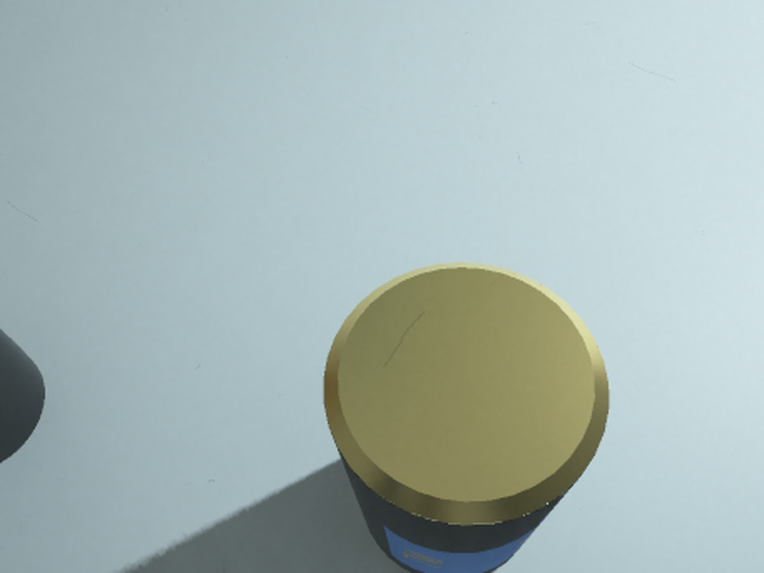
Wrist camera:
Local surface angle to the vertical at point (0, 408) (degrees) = 3 degrees
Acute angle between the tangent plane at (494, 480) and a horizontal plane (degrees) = 0 degrees
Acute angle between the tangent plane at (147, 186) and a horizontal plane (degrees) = 0 degrees
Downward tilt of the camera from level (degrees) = 60 degrees
